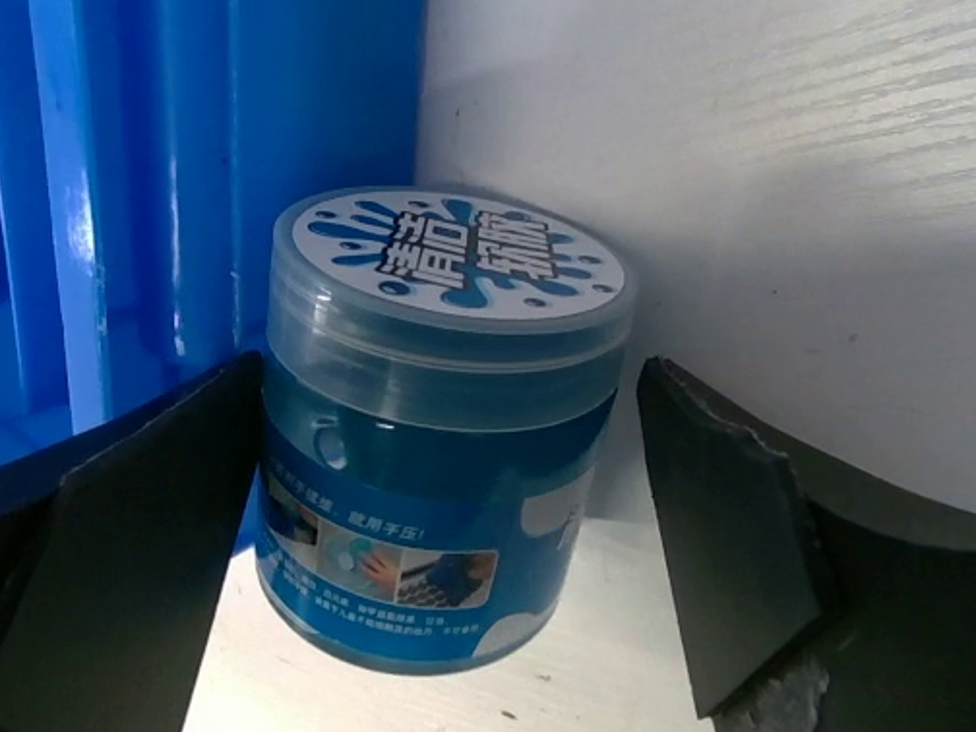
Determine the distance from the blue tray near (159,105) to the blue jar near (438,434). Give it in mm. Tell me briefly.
Looks like 64 mm.

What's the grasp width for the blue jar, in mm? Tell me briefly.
Roughly 56 mm.

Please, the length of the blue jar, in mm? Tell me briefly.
Probably 89 mm.

